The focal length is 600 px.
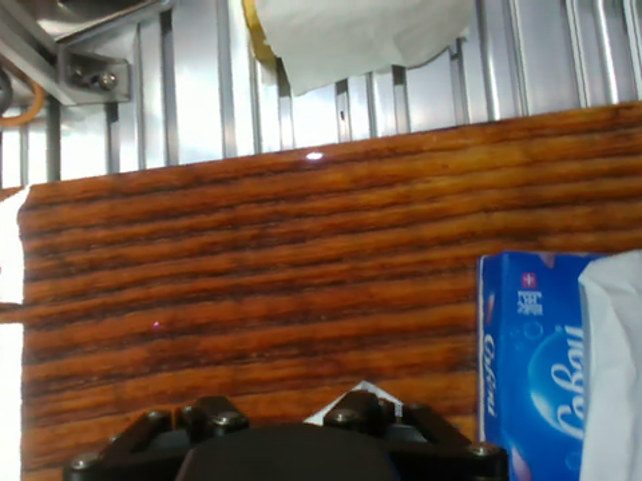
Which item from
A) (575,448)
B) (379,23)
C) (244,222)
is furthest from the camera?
(244,222)

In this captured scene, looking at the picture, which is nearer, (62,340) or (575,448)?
(575,448)

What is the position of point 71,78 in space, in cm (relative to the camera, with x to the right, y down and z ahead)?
(-16.0, -10.4, 38.2)

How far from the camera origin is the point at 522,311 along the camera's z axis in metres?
0.348

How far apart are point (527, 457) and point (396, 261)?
13.7 centimetres

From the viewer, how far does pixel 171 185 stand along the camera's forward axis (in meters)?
0.402

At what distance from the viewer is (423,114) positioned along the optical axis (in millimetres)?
412

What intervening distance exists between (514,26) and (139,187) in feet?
0.914

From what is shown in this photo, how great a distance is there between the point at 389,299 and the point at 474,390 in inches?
3.03

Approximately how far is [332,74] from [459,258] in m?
0.150

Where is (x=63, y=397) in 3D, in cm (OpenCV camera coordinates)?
(-16.5, 10.1, 38.3)

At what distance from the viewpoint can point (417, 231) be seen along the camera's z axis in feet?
1.314

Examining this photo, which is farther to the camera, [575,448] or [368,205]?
[368,205]

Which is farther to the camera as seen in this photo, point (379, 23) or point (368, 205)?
point (368, 205)

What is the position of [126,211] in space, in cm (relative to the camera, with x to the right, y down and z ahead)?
(-13.0, -1.9, 39.9)

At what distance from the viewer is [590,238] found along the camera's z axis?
40.1 cm

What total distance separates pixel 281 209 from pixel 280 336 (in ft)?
0.274

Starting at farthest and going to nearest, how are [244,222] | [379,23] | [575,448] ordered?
[244,222] → [379,23] → [575,448]

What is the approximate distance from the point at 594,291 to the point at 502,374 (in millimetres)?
70

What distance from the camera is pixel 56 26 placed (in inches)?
15.72

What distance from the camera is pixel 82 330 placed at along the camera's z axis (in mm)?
388

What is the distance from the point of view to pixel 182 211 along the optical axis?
0.400 m

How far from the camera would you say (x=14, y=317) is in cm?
38.9
